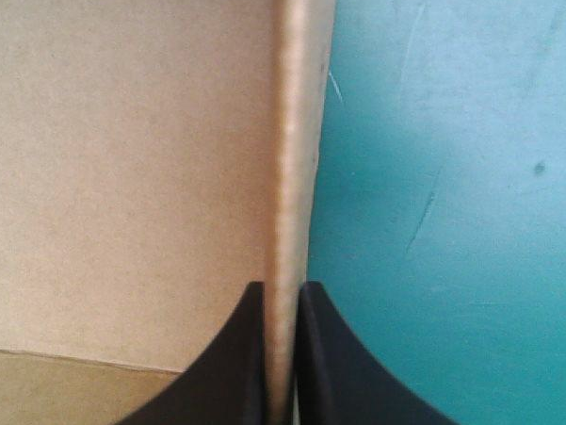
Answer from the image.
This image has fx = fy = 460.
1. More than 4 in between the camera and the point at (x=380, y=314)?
yes
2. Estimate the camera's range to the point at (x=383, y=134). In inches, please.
about 6.5 in
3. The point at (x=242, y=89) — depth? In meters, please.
about 0.160 m
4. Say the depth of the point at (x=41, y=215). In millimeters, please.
about 188 mm
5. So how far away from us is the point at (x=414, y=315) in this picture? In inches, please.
about 7.4 in
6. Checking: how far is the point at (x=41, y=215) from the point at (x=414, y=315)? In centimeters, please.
about 15.4 cm
